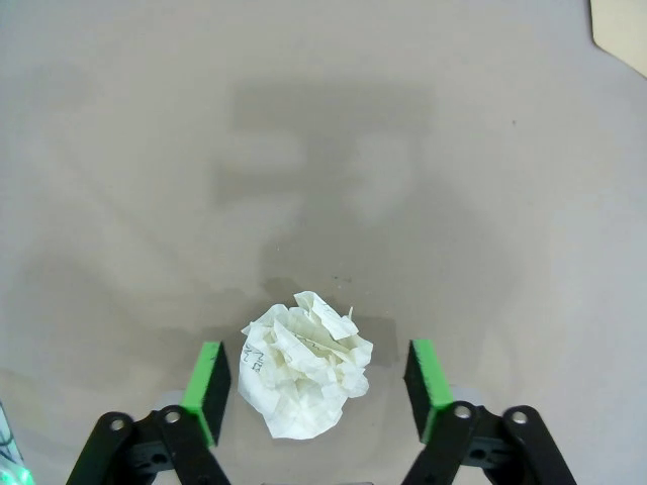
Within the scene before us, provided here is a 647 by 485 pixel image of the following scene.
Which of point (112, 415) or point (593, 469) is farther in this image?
point (593, 469)

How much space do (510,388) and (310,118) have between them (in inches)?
6.32

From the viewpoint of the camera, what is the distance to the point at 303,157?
13.7cm

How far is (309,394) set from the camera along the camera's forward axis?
0.426 feet

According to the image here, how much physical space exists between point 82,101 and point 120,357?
11.9cm

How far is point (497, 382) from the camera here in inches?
6.39

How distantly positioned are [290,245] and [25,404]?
0.196 meters

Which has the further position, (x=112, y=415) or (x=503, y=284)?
(x=503, y=284)

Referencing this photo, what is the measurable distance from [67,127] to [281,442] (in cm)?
17.9

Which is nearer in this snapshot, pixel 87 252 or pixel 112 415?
pixel 112 415

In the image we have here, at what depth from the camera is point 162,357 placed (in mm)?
152

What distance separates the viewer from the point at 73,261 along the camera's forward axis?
141mm

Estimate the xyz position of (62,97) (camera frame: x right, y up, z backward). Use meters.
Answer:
(-0.118, 0.069, -0.125)

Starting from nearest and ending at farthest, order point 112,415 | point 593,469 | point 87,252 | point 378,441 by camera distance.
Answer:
1. point 112,415
2. point 87,252
3. point 378,441
4. point 593,469

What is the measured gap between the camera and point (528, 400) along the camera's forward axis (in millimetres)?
166

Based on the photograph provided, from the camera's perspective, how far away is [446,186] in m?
0.141

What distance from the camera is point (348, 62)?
0.130 meters

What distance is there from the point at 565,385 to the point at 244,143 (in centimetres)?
20.7

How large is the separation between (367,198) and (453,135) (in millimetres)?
44

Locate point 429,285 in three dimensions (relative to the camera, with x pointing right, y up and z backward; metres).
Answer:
(0.044, -0.015, -0.150)

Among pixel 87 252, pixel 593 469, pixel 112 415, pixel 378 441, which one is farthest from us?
pixel 593 469

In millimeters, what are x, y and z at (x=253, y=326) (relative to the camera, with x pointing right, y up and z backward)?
(-25, -27, -128)

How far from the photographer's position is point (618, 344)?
16.4 cm
